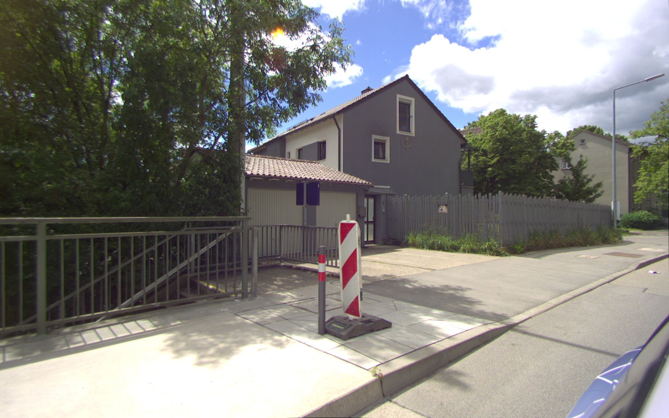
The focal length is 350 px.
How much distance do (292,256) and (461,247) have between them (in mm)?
7045

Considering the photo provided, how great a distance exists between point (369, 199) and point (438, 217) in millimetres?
2978

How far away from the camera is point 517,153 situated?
42.9 meters

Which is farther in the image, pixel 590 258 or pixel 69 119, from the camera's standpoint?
pixel 590 258

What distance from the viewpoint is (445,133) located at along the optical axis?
21227 mm

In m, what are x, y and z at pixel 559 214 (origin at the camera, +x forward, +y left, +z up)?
(14.17, -9.38, -0.37)

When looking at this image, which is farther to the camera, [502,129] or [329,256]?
[502,129]

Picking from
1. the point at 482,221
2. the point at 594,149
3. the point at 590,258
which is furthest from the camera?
the point at 594,149

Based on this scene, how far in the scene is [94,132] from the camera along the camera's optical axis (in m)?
7.94

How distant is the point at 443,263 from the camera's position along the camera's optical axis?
933 cm

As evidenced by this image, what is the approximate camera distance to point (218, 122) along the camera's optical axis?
363 inches

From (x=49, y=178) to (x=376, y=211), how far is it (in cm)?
1133

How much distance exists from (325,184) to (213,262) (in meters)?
5.82

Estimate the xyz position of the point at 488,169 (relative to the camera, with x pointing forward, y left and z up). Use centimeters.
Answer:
(4199, -1920, 421)

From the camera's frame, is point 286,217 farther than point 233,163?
Yes

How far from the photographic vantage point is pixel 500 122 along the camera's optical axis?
40.9 metres

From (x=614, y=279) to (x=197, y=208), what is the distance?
928 centimetres

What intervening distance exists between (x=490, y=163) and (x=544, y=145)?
576 centimetres

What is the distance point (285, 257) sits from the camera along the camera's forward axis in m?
8.36

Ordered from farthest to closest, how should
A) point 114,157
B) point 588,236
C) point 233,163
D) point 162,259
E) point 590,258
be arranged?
1. point 588,236
2. point 590,258
3. point 233,163
4. point 162,259
5. point 114,157

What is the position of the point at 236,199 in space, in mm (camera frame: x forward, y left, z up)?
(8346, 2264, 124)

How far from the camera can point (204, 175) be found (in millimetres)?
7386

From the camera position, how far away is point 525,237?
12.5 meters
